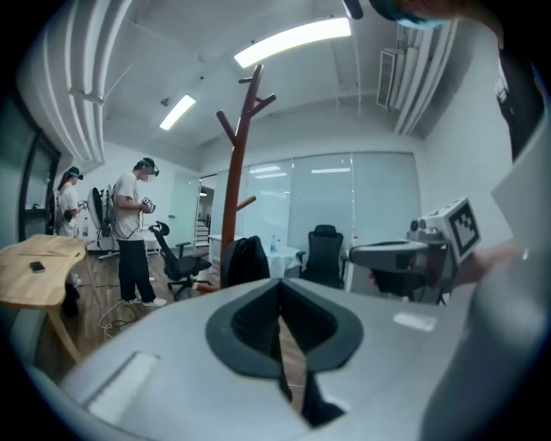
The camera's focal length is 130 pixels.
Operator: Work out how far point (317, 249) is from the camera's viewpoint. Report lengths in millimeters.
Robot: 1933 mm
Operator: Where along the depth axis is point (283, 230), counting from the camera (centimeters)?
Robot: 247.7 cm
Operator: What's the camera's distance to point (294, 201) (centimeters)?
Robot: 243.9 cm
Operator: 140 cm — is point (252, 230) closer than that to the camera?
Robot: no
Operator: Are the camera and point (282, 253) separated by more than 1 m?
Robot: yes
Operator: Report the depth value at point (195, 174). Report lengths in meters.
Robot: 3.814 m
